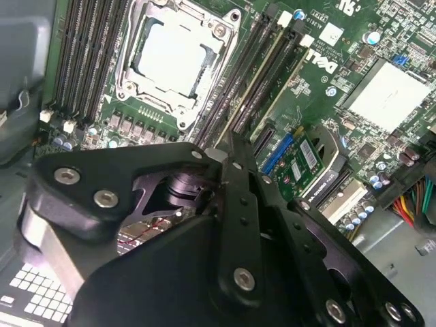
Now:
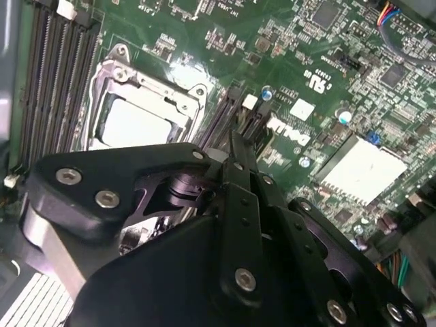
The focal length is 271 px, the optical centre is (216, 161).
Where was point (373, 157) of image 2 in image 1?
[398, 83]
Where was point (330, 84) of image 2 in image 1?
[359, 6]
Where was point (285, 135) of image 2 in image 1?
[313, 62]
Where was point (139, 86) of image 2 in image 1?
[177, 9]
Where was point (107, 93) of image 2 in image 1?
[146, 18]
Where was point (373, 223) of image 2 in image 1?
[395, 159]
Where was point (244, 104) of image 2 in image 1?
[279, 21]
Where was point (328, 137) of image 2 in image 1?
[354, 63]
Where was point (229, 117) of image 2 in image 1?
[260, 44]
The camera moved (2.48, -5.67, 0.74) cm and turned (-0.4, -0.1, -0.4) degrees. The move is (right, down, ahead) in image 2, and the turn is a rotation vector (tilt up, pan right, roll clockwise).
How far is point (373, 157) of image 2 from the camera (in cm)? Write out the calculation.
Match in image 1: (398, 83)
Lens distortion: small
Without the rotation = (398, 83) rotated by (0.4, 0.1, 0.4) degrees = (400, 82)
Shift in y = 82 − 157 = -75 px
Pixels from centre = 82 − 161 = -79 px
Depth = (focal length × move down − pixels from centre × move ahead) / shift = (271 × (-5.67) − (-79) × 0.74) / (-75) = (-1536.57 − (-58.46)) / (-75) = -1478.11 / (-75) = 19.7 cm
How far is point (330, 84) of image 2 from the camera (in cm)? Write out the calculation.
Match in image 1: (359, 6)
Lens distortion: small
Without the rotation = (359, 6) rotated by (0.4, 0.1, 0.4) degrees = (361, 4)
Shift in y = 4 − 84 = -80 px
Pixels from centre = 4 − 161 = -157 px
Depth = (focal length × move down − pixels from centre × move ahead) / shift = (271 × (-5.67) − (-157) × 0.74) / (-80) = (-1536.57 − (-116.18)) / (-80) = -1420.39 / (-80) = 17.8 cm
